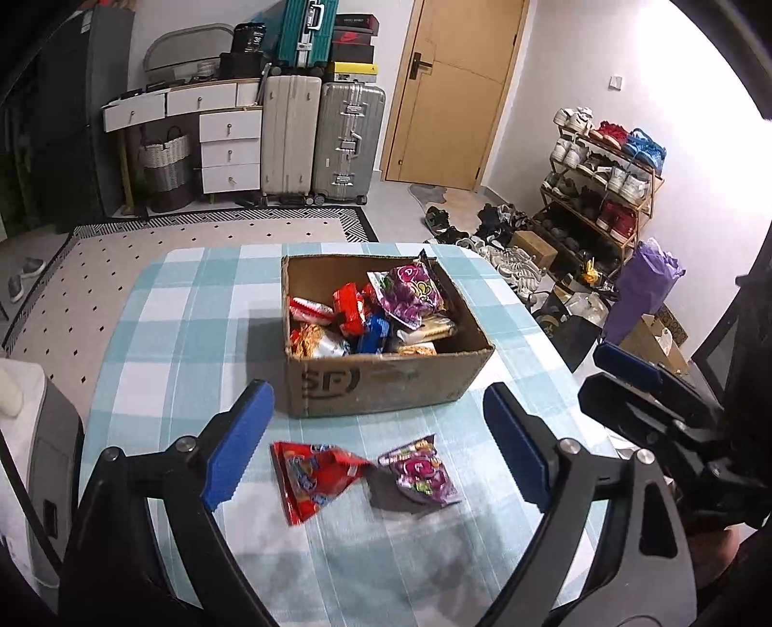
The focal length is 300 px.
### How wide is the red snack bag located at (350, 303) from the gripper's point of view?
approx. 3 centimeters

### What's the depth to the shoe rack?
approx. 133 centimeters

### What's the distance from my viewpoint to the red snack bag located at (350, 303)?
approx. 32 centimeters

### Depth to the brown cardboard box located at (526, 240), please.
approx. 151 centimeters

